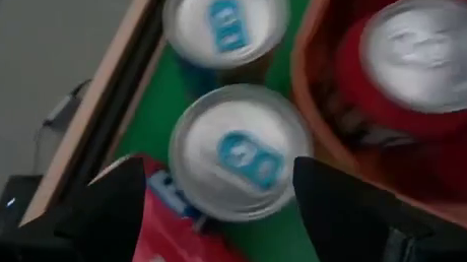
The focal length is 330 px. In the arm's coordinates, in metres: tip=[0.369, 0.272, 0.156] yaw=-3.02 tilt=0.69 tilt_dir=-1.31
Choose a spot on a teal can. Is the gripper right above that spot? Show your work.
Teal can: at (240, 151)
Where the gripper would land: (217, 178)
Offset right in the image ≈ 0.008 m
Offset up in the image ≈ 0.010 m
Image right, in the arm's axes = (cos(yaw), sin(yaw)) = (cos(-3.02), sin(-3.02)) = (-0.993, -0.121)
Image up, in the arm's axes = (-sin(yaw), cos(yaw)) = (0.121, -0.993)
Move = offset right × image right + offset up × image up = 0.008 × (-0.993, -0.121) + 0.010 × (0.121, -0.993) = (-0.007, -0.011) m
New position = tip + move = (0.369, 0.272) + (-0.007, -0.011) = (0.362, 0.261) m
Length of the move = √((-0.007)² + (-0.011)²) = 0.013 m
Lined up (within 0.02 m)? 0.013 < 0.02, so yes
